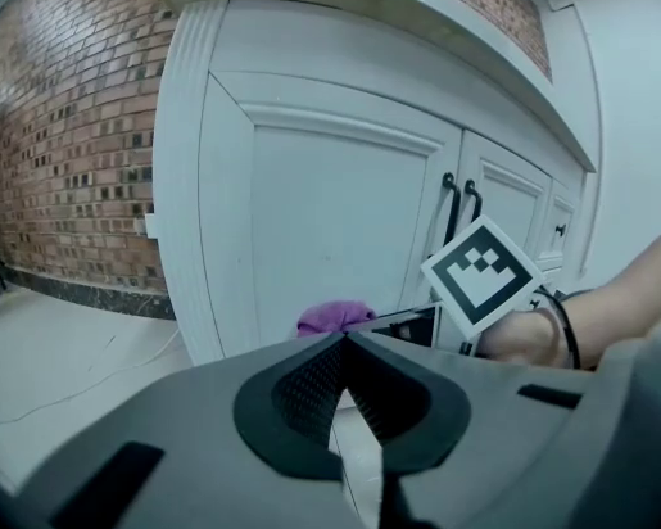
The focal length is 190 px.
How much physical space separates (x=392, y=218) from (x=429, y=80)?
0.553 feet

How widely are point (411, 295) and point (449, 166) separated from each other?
17.8 centimetres

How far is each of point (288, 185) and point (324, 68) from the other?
0.390 ft

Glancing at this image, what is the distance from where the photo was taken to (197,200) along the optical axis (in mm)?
155

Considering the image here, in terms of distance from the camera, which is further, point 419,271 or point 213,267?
point 419,271

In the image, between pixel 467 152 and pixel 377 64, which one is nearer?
pixel 377 64

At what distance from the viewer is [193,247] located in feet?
0.56

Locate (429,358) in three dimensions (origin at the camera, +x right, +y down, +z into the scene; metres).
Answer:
(0.043, 0.043, 0.077)

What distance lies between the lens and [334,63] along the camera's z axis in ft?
0.41

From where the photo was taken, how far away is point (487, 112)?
16.3cm

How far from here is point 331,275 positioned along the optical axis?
222mm

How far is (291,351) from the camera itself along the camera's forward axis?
9.0 cm

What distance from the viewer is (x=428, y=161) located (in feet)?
0.61

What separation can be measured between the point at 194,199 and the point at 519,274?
26.3 centimetres

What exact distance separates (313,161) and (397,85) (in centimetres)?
12.1

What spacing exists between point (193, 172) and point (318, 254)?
14.8cm

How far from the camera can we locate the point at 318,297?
230 millimetres

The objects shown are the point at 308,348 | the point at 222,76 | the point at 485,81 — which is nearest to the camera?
the point at 308,348

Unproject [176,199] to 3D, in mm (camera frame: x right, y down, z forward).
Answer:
(-146, -57, 150)

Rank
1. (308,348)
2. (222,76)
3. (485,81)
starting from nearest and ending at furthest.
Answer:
(308,348) < (222,76) < (485,81)

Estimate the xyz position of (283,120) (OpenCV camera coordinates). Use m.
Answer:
(-0.044, -0.127, 0.142)

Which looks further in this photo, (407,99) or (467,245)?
(407,99)

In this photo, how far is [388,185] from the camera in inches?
7.51
